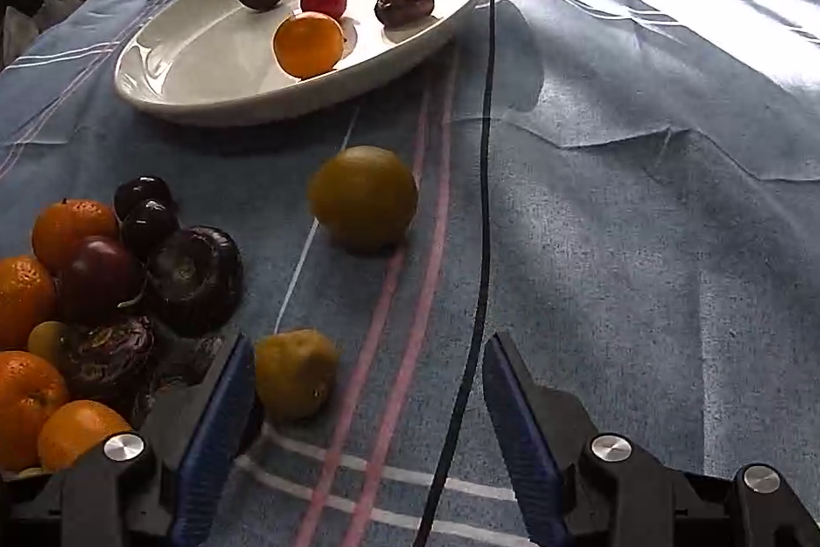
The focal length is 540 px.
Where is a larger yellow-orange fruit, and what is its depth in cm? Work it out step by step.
Position in the image: (364, 198)
Opposite edges: (307, 199), (418, 199)
Span in the image = 418 - 307 = 111 px
Real span ~ 4.2 cm
Depth = focal length * real span / span in the image = 540 * 4.2 / 111 = 20.4 cm
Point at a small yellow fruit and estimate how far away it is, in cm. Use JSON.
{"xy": [294, 372], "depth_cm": 15.2}
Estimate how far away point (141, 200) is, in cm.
23.4
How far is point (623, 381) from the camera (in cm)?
13.9
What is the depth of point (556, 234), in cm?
17.9
